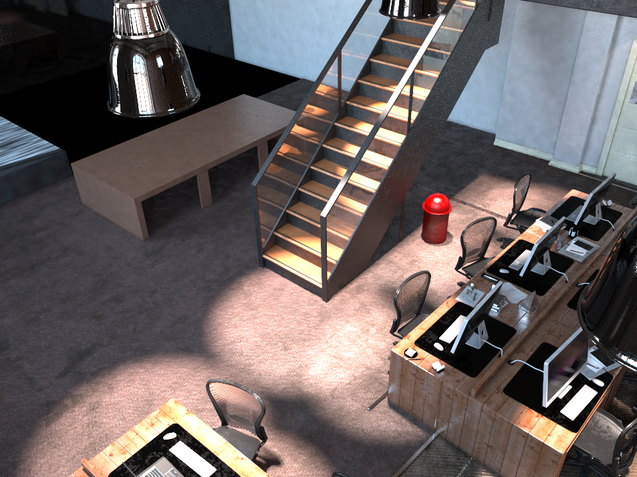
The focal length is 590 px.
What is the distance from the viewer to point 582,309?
1.59 metres

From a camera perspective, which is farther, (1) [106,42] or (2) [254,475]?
(1) [106,42]

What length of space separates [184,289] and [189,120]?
383 cm

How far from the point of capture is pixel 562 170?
10.1m

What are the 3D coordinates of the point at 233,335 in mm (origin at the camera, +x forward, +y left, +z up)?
(7000, 1003, -1150)

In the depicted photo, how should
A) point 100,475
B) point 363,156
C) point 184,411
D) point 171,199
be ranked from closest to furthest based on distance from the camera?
point 100,475 < point 184,411 < point 363,156 < point 171,199

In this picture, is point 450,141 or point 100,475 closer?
point 100,475

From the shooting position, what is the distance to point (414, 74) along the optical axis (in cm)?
711

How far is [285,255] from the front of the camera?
7930 mm

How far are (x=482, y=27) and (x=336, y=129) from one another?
7.77 feet

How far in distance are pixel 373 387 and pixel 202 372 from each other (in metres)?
1.89

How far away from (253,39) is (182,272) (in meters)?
8.47

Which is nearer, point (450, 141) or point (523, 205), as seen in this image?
point (523, 205)

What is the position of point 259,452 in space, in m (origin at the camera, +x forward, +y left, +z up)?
(5.67, 0.56, -2.06)

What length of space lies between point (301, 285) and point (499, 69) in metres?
5.88

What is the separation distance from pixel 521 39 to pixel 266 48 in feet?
21.8

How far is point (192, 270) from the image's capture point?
8.04m

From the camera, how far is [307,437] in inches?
228

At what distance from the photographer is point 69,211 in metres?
9.37

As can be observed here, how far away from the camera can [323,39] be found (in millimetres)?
13117

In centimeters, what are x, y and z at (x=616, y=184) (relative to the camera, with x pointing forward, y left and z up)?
(969, -488, 88)

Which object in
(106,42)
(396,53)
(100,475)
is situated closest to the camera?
(100,475)

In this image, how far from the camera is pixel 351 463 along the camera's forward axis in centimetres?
556
